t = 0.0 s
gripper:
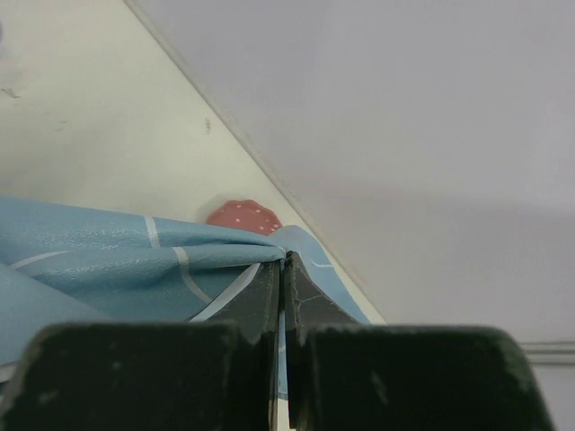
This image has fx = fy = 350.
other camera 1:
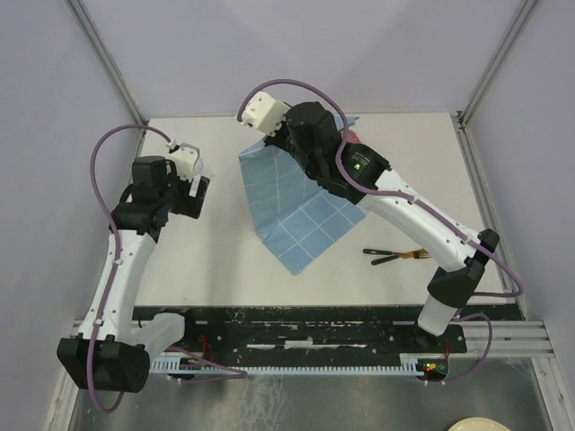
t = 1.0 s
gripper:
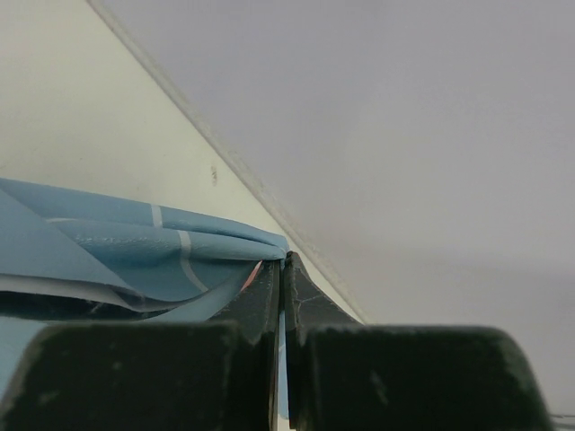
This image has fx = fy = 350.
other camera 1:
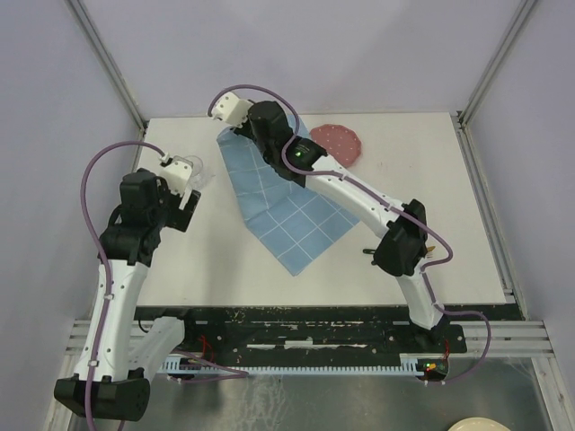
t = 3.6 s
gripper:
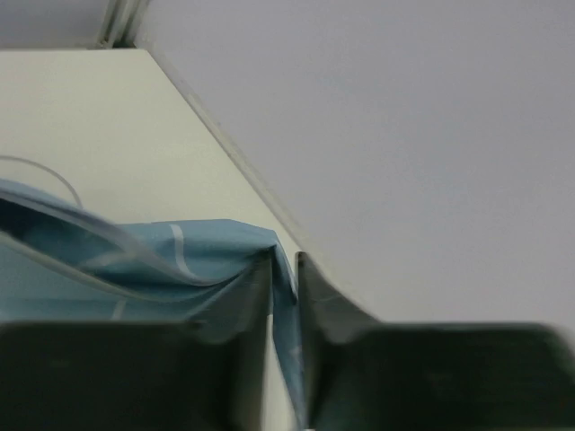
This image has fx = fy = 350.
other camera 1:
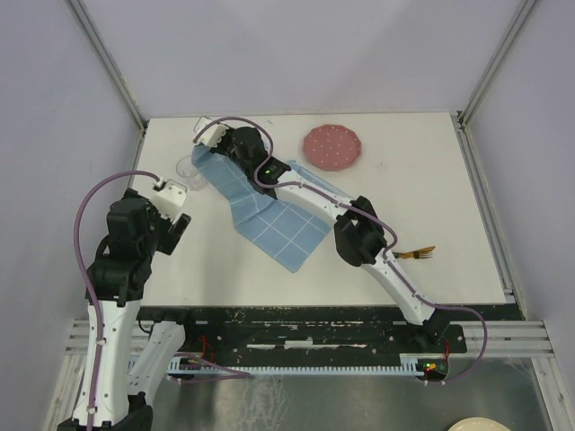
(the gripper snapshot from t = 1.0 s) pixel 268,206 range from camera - 59.4 centimeters
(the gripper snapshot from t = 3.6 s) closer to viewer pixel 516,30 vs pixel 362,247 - Pixel 516,30
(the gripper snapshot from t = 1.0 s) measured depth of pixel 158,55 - 49.7 centimeters
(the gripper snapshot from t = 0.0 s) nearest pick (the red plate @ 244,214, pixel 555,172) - Pixel 555,172
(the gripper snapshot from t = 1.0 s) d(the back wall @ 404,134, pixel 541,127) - 13.8 centimeters
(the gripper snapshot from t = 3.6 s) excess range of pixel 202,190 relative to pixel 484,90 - 12.0 centimeters
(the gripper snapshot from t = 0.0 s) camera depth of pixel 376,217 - 66.5 centimeters
